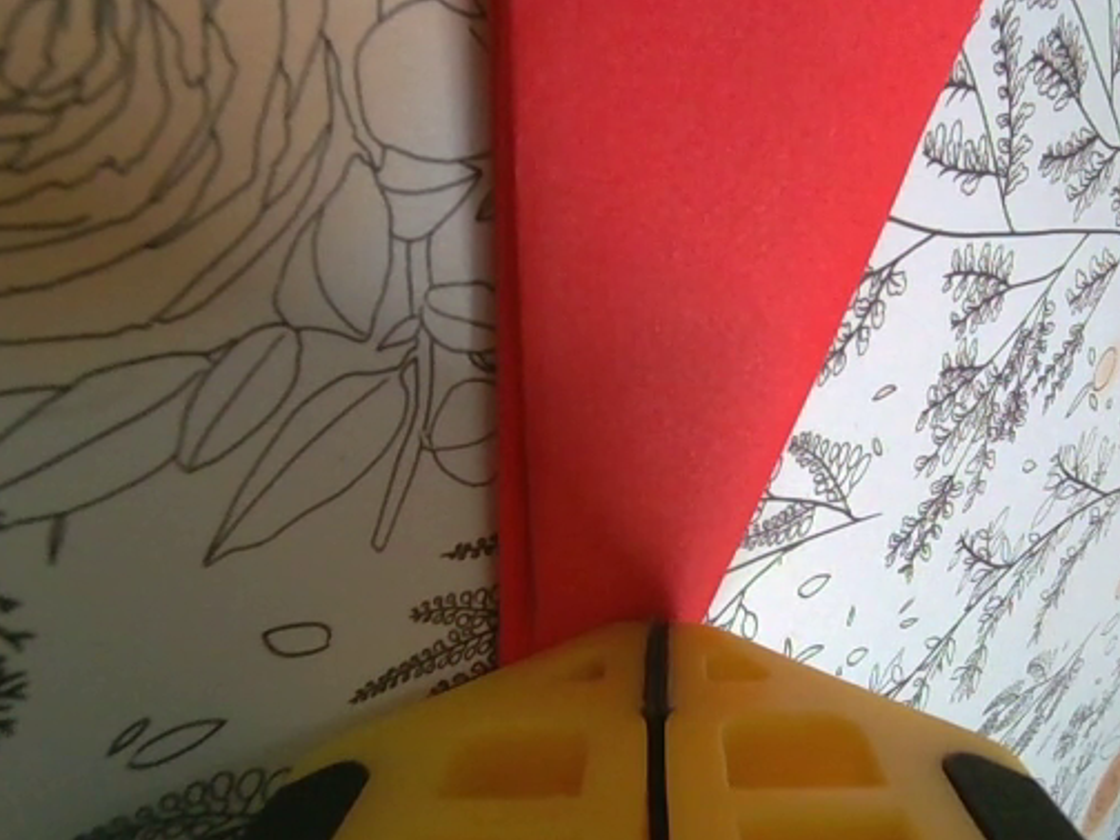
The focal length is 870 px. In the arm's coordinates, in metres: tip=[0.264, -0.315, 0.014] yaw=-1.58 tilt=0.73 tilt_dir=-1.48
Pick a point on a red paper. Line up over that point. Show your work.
Red paper: at (721, 214)
Where the gripper would land: (641, 656)
Gap right in the picture ≈ 0.007 m
Gap up in the picture ≈ 0.049 m
Picture right, in the arm's axes = (cos(yaw), sin(yaw)) = (cos(-1.58), sin(-1.58)) = (-0.009, -1.000)
Picture up, in the arm's axes = (-sin(yaw), cos(yaw)) = (1.000, -0.009)
Move = gap right * picture right + gap up * picture up = 0.007 * (-0.009, -1.000) + 0.049 * (1.000, -0.009) = (0.049, -0.007) m
New position = tip + move = (0.264, -0.315) + (0.049, -0.007) = (0.313, -0.322) m
Distance to move = sqrt(0.049^2 + (-0.007)^2) = 0.049 m
Lined up before moving (within 0.02 m)? 0.049 >= 0.02, so no
